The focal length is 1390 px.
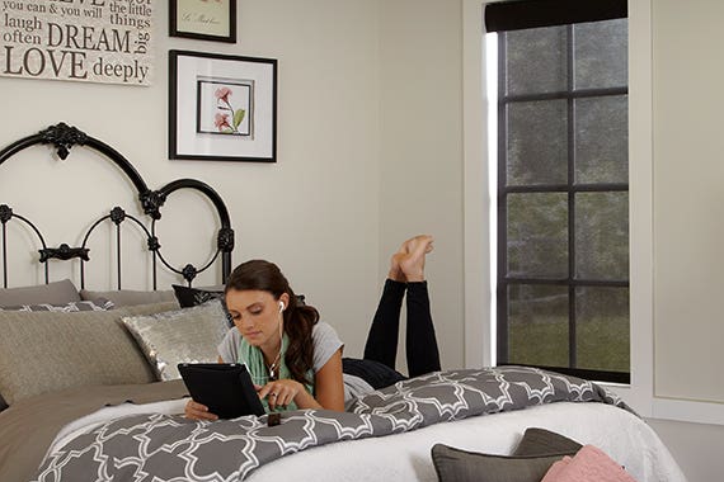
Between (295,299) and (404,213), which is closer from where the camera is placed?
(295,299)

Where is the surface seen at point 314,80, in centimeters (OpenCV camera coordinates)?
(-21, -71, 619)

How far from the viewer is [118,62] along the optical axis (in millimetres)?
5499

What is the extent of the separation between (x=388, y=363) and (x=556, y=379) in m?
1.19

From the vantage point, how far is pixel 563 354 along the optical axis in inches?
229

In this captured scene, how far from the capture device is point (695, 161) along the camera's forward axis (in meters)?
5.25

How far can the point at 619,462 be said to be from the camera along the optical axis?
4.11 m

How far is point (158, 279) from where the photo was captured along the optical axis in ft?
18.4

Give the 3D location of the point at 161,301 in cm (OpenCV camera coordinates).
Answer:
(-73, 22, 516)

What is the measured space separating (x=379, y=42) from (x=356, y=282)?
3.63 feet

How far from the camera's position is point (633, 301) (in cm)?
543

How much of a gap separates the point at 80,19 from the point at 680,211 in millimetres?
2391

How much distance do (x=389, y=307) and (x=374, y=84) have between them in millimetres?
1512

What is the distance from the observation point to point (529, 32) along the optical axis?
595 centimetres

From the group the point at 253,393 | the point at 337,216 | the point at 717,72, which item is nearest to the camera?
the point at 253,393

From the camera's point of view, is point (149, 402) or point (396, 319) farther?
point (396, 319)

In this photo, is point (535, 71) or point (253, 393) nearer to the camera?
point (253, 393)

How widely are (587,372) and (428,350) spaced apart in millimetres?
880

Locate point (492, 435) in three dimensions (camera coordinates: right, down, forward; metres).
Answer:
(0.36, 0.54, 3.84)

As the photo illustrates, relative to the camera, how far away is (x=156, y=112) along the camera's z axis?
18.5 ft

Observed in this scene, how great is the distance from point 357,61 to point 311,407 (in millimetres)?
2770

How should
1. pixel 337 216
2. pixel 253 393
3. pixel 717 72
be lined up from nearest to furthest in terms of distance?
pixel 253 393 < pixel 717 72 < pixel 337 216

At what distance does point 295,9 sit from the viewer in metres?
6.12
